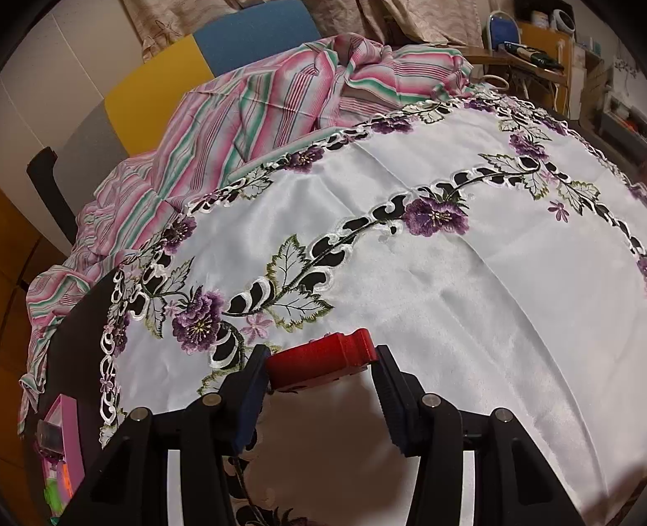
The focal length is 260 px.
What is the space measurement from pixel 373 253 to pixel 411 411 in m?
0.147

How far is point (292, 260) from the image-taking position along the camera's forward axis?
0.734 feet

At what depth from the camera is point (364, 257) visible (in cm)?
20.5

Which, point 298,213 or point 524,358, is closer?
point 524,358

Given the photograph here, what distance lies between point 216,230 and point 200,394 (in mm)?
185

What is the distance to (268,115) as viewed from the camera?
425 mm

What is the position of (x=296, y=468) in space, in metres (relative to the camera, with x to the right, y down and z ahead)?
(-0.016, 0.126, 0.119)

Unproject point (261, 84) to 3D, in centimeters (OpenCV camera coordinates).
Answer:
(-11.6, -35.0, 39.6)

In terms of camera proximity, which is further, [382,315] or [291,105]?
[291,105]

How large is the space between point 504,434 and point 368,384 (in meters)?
0.100

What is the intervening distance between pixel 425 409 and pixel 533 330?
12.4cm

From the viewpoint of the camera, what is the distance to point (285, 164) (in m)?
0.324

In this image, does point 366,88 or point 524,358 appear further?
point 366,88

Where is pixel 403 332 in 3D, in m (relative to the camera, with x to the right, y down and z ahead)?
(0.053, 0.045, 0.159)

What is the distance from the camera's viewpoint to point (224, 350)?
0.186 m

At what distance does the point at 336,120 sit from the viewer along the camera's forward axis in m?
0.398

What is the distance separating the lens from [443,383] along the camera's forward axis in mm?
130

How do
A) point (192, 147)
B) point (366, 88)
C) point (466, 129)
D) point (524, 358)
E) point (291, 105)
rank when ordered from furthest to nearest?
point (192, 147) > point (291, 105) > point (366, 88) > point (466, 129) > point (524, 358)

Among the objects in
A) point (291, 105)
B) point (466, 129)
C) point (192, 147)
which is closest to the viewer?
point (466, 129)

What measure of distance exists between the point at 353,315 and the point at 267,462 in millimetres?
120

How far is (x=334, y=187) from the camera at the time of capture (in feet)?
0.877

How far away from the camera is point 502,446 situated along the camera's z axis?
46mm
